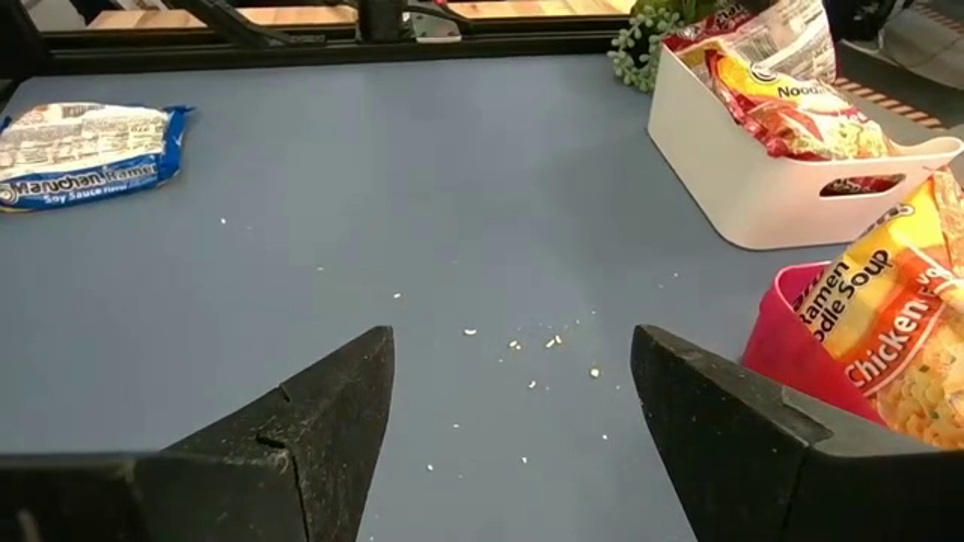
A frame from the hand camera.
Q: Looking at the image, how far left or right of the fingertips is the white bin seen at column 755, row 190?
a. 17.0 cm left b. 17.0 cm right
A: b
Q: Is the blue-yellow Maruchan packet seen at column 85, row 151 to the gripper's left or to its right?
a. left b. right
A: a
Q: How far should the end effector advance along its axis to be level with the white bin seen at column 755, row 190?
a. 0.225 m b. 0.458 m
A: a
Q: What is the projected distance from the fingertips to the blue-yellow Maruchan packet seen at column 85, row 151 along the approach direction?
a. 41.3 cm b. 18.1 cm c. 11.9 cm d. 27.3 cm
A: d
